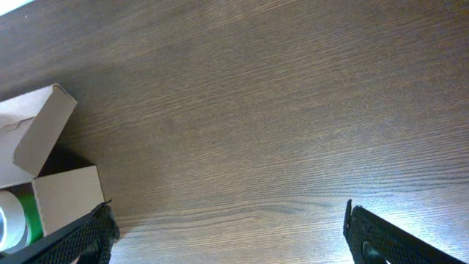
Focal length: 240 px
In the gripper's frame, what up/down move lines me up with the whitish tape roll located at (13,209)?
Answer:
The gripper should go 17.4 centimetres down.
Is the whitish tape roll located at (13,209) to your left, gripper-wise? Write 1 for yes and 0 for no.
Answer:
1
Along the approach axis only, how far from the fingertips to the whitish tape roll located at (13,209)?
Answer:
That'd be 18.9 centimetres.
